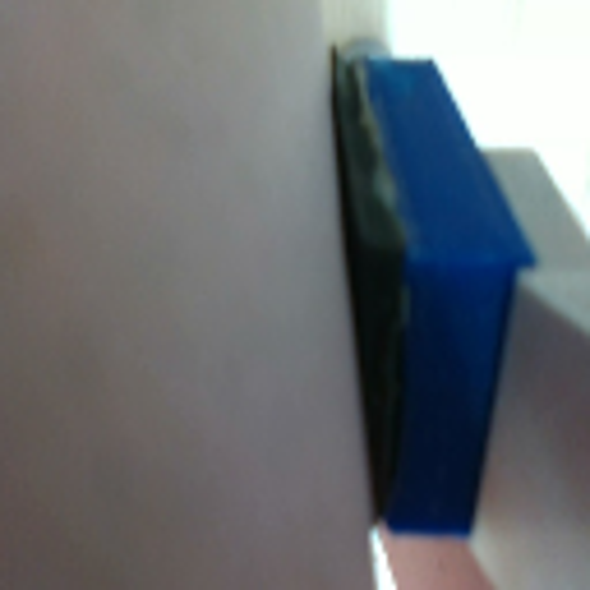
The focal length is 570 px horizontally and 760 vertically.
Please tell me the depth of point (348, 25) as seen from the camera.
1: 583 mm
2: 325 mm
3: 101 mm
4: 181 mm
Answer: 1
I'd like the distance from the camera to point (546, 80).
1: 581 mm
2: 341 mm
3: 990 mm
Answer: 1
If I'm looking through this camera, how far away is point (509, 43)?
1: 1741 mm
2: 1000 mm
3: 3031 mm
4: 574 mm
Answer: 4
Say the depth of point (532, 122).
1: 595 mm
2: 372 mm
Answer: 1
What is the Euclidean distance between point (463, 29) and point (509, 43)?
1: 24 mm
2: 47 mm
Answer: 2
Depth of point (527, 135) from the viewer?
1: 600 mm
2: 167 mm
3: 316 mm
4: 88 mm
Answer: 1
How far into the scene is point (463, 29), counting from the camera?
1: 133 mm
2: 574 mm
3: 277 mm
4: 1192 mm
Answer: 2
